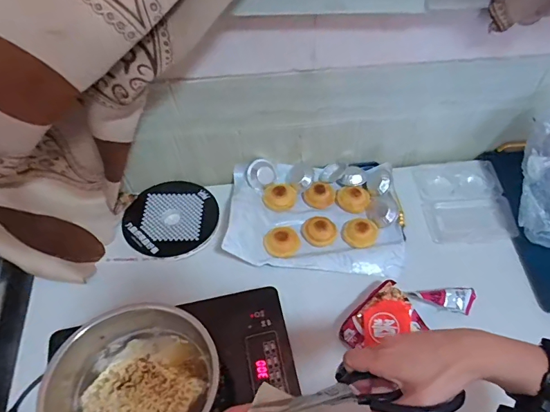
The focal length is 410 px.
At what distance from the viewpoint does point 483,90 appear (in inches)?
30.23

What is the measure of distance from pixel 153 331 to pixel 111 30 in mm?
393

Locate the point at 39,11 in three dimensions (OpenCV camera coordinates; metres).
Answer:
(-0.246, -0.204, 0.504)

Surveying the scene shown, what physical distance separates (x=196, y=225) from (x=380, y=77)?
44.6 centimetres

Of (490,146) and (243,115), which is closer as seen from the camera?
(243,115)

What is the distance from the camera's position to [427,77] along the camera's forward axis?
2.519ft

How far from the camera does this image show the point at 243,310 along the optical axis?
0.652 m

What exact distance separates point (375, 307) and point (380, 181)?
0.286m

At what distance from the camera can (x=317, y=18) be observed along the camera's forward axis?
0.633 meters

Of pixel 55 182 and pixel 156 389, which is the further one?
pixel 55 182

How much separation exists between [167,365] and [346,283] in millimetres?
337

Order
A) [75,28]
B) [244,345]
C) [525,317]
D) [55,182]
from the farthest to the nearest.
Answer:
[55,182] → [525,317] → [244,345] → [75,28]

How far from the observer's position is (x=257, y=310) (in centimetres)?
65.3

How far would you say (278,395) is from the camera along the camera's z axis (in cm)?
33.6

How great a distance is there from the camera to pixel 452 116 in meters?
0.827

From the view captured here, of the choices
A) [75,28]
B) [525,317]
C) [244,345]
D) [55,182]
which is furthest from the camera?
[55,182]

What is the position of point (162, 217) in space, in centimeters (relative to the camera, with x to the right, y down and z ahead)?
(-21.2, 2.7, 83.6)

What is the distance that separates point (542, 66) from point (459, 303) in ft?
1.529

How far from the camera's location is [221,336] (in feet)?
2.078

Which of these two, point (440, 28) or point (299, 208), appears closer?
point (440, 28)

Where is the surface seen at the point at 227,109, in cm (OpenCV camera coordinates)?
(-7.6, -16.7, 76.6)

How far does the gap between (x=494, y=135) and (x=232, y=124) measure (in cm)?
55.0

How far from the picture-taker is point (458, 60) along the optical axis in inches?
28.68
